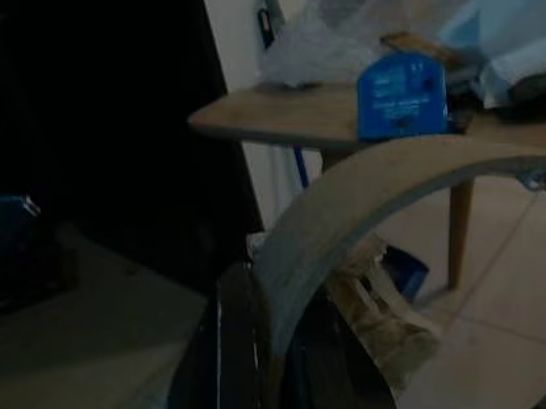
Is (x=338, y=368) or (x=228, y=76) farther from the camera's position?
(x=228, y=76)

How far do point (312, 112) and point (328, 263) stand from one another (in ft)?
1.674

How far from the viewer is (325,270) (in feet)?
0.253

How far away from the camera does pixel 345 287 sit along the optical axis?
0.121m

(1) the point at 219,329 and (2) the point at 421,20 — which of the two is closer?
(1) the point at 219,329

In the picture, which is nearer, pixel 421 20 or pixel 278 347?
pixel 278 347

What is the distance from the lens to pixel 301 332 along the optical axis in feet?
0.256

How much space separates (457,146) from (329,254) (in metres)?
0.030

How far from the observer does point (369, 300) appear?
12.3 centimetres

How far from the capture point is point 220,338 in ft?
0.250

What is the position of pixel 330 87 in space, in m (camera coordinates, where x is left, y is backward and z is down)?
(-0.066, -0.630, -0.136)

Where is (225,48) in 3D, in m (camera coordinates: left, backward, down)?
(0.101, -1.123, -0.331)

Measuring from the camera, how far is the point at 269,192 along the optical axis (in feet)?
4.192

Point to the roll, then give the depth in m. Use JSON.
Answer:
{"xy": [392, 188], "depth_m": 0.081}

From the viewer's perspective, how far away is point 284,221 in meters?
0.099

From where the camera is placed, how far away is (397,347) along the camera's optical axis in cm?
12.4

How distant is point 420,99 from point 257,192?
804mm

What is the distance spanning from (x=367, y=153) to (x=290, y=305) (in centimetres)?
3.6
